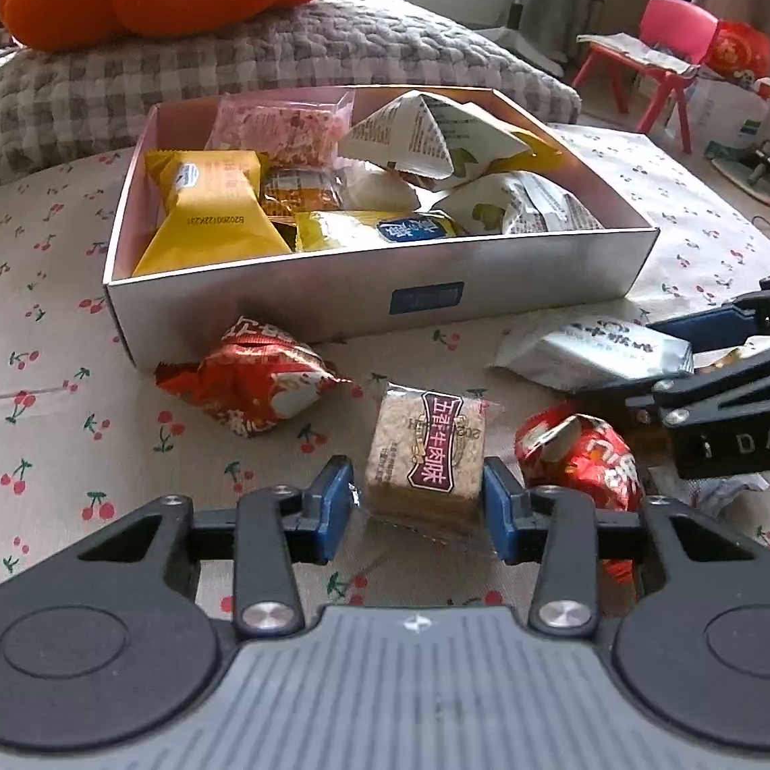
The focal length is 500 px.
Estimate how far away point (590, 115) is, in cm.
147.6
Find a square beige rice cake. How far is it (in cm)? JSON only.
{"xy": [426, 457], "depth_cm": 14.7}
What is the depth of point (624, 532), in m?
0.088
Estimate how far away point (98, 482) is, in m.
0.156
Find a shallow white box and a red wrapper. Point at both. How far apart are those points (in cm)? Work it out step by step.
Shallow white box: at (379, 291), depth ~ 20.0 cm
Red wrapper: at (254, 382), depth ~ 16.3 cm
Gap across the image ~ 5.2 cm
Depth gap = 20.0 - 16.3 = 3.7 cm
Distance = sqrt(gap across the image**2 + depth gap**2) = sqrt(5.2**2 + 3.7**2) = 6.4 cm
